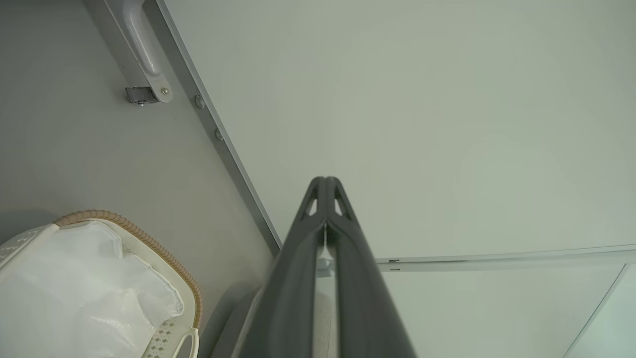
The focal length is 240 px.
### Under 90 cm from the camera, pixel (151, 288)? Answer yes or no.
Yes

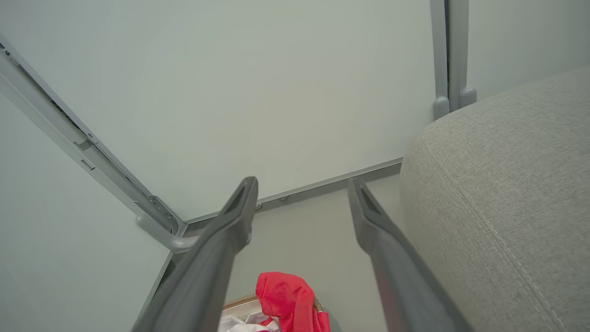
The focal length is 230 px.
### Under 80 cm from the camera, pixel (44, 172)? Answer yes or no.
Yes

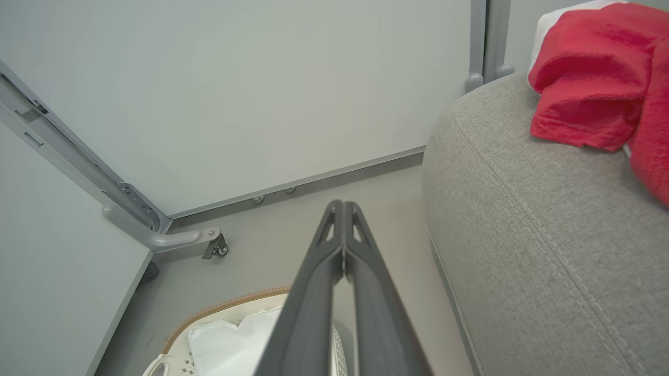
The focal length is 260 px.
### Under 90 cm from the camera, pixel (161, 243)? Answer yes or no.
Yes

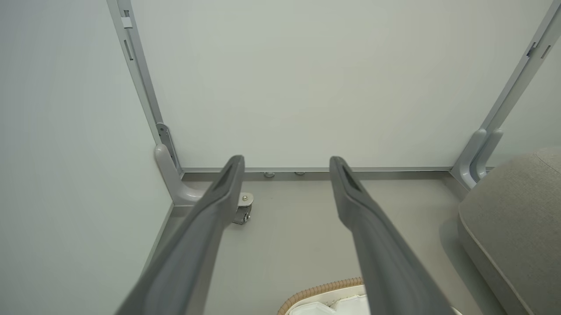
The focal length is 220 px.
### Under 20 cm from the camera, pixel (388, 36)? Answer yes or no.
No

